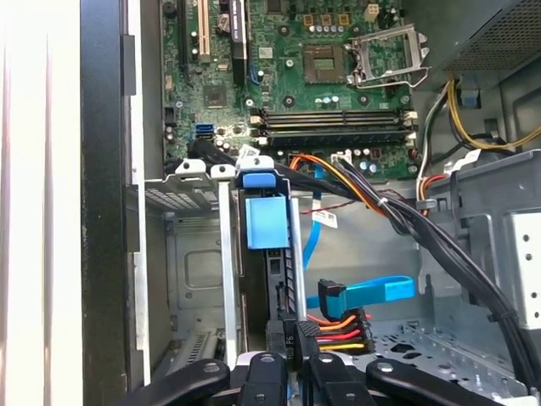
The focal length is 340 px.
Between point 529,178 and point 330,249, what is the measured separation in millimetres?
174

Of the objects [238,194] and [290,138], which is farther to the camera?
[290,138]

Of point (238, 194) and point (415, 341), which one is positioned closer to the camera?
point (238, 194)

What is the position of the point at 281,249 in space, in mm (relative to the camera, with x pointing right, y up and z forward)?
(6, -24, 176)

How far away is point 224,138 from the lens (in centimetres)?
31.9

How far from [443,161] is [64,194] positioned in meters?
0.335

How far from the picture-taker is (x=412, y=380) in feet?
0.334

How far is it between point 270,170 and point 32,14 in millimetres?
132

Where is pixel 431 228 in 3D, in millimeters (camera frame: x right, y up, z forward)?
(117, -18, 244)

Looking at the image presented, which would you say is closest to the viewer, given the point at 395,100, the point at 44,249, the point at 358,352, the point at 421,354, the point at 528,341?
the point at 44,249

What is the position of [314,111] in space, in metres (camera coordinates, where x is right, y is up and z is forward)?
(0.042, 0.087, 0.321)

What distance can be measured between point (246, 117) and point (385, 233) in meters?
0.180

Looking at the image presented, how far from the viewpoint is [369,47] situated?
0.342 meters

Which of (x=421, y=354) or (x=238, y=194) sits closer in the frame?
(x=238, y=194)

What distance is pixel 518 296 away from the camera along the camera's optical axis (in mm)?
179

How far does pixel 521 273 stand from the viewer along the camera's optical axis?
177 millimetres

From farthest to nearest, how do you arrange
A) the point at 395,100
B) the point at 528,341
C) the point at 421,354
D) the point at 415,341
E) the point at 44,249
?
1. the point at 395,100
2. the point at 415,341
3. the point at 421,354
4. the point at 528,341
5. the point at 44,249

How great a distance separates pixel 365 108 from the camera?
33.6 cm

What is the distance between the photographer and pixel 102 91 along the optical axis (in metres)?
0.157

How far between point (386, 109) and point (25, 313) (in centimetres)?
31.9

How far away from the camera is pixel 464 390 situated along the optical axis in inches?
3.82

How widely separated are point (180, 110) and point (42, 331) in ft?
0.754

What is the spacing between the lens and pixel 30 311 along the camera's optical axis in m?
0.137
